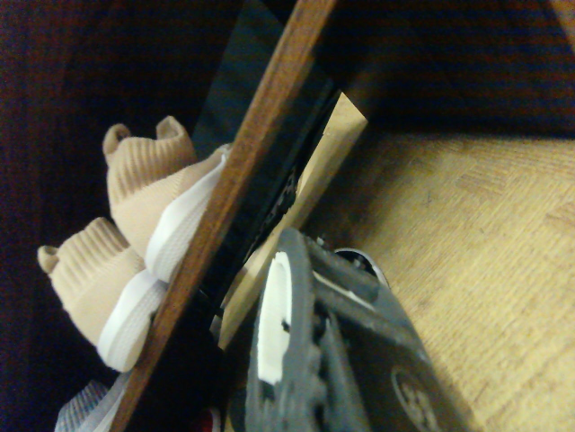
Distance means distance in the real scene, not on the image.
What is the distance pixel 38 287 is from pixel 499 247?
1.037 feet

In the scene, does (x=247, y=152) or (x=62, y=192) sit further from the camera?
(x=62, y=192)

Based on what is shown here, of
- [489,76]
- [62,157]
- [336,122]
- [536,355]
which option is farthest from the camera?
[336,122]

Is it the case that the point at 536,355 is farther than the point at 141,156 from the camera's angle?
No

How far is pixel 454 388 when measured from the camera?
11.4 centimetres

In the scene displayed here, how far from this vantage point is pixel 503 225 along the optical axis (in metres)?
0.13

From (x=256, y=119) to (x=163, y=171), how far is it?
2.85 inches

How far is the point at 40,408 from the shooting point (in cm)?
29.6

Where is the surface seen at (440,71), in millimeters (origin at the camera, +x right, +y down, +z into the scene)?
(96, -69, 154)

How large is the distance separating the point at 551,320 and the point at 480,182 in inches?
3.14

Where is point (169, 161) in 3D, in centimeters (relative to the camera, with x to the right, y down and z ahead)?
(-5.8, -1.8, 15.4)

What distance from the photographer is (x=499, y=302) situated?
115 millimetres

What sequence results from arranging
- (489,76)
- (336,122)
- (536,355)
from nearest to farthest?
(536,355)
(489,76)
(336,122)

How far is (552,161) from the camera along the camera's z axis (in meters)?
0.12

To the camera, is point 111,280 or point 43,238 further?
point 43,238

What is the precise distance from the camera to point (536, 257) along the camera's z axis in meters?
0.11

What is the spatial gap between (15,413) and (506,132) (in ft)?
1.60

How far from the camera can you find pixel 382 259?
7.57 inches

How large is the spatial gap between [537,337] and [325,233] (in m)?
0.20

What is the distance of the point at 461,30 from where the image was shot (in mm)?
120

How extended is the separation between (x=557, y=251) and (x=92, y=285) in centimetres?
21.0

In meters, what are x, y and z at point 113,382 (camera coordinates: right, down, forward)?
(-0.174, 0.208, 0.301)

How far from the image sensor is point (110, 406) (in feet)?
0.89
